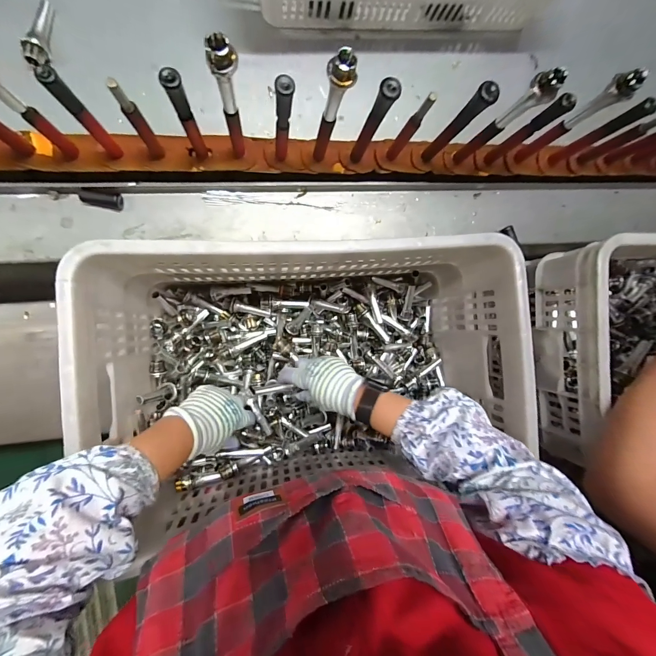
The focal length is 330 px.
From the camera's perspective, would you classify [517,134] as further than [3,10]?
No

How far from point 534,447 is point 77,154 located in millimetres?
683

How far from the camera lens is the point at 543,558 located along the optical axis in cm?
26.3

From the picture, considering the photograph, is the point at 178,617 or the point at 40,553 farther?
the point at 40,553

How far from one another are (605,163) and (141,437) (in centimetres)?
82.5

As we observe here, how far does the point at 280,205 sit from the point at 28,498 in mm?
414

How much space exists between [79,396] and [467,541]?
38.6 centimetres

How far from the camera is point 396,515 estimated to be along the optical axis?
257 millimetres

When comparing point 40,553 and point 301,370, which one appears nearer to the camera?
point 40,553

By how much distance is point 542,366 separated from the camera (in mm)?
551

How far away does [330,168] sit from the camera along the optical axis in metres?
0.47

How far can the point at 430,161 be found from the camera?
490mm

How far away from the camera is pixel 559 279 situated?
0.52 m

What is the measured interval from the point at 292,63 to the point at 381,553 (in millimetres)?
583

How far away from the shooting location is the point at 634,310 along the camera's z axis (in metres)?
0.57

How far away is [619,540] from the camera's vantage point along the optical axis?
10.66 inches

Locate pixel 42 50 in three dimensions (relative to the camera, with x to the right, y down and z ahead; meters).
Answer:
(-0.363, -0.353, 0.417)

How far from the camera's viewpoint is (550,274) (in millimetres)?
542

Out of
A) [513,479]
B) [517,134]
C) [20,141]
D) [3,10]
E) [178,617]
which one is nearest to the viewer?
[178,617]

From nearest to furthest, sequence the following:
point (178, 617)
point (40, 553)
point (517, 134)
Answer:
point (178, 617) → point (40, 553) → point (517, 134)

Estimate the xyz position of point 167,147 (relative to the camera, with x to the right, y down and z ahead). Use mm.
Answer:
(-209, -235, 426)

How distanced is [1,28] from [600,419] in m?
1.06

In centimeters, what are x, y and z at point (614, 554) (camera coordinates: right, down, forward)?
(23.3, 18.4, 26.7)
